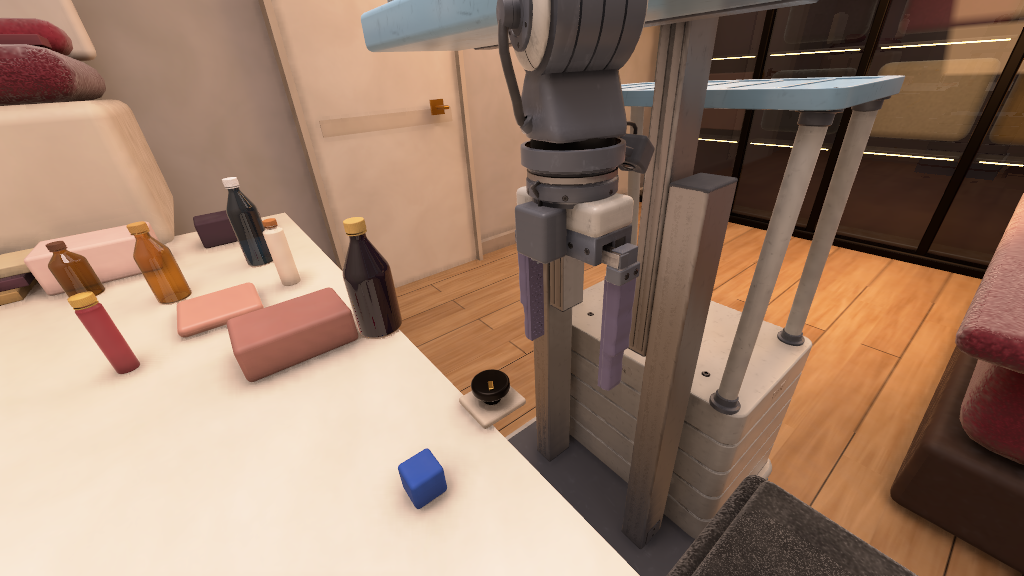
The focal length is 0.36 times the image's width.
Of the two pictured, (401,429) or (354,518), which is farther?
(401,429)

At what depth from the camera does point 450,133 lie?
7.891ft

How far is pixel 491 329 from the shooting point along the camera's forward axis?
6.786ft

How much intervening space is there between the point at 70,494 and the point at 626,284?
60.8cm

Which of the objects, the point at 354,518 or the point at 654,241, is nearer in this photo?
the point at 354,518

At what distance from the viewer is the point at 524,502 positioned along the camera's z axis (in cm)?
37.8

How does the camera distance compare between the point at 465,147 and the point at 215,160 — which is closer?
the point at 215,160

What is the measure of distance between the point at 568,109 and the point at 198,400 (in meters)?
0.606

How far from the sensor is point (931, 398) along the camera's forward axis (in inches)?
59.02

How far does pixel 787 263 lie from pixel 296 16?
121.01 inches

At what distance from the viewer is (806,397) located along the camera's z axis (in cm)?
153.8

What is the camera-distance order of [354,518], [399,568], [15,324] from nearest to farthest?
[399,568] < [354,518] < [15,324]

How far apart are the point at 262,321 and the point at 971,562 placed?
1.762 meters

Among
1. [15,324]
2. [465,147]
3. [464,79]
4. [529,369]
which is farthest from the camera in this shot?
[465,147]

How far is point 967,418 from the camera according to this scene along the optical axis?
3.294ft

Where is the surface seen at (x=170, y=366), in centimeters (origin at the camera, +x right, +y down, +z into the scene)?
(-52.5, 12.1, 59.9)

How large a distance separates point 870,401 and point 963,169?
171.5 cm

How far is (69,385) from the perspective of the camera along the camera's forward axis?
1.876 ft

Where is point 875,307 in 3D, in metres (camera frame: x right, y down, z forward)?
(1.917, 0.103, 2.054)

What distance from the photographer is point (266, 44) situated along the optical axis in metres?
1.800

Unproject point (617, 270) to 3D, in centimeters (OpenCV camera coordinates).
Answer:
(6.9, -1.1, 25.3)

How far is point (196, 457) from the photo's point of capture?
1.464 ft

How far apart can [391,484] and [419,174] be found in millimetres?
2209
